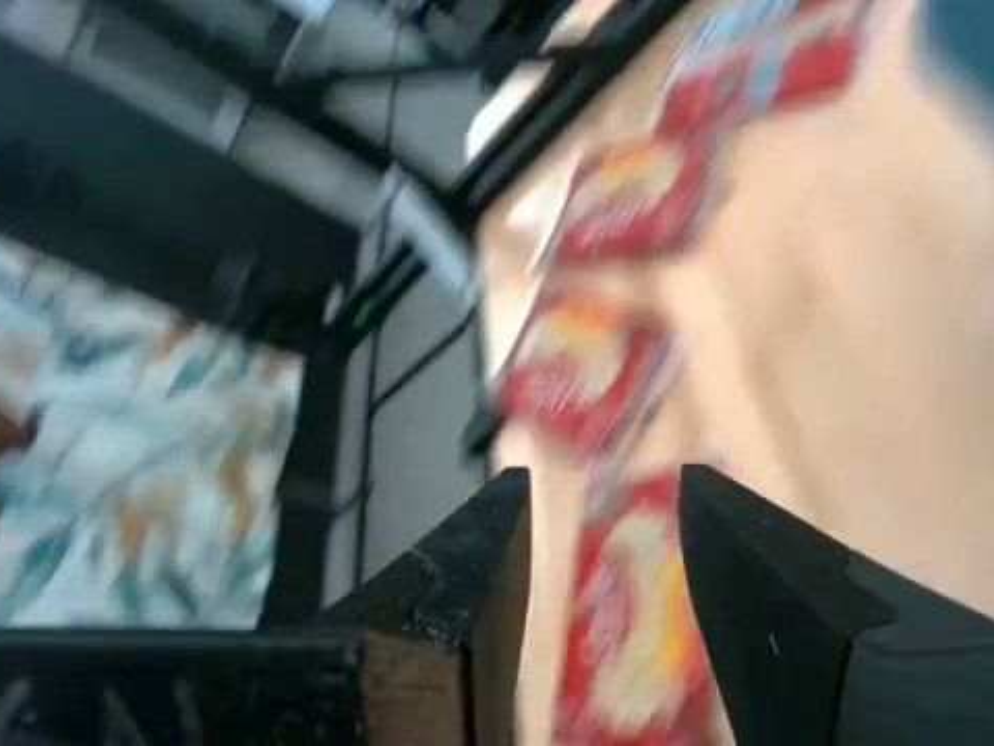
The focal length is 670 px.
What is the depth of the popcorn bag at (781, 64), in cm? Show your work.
True span ≈ 15.7 cm
Edge pixels: (657, 112), (860, 34)
Span in the image = sqrt((860 - 657)^2 + (112 - 34)^2) = 217 px
Distance = focal length * true span / span in the image = 670 * 15.7 / 217 = 48.5 cm
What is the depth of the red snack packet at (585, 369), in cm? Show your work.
True span ≈ 10.6 cm
Edge pixels: (551, 439), (618, 305)
Span in the image = sqrt((618 - 551)^2 + (439 - 305)^2) = 150 px
Distance = focal length * true span / span in the image = 670 * 10.6 / 150 = 47.3 cm
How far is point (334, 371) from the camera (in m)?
2.861
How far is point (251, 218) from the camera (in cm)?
302.6
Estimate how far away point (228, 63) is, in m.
0.561
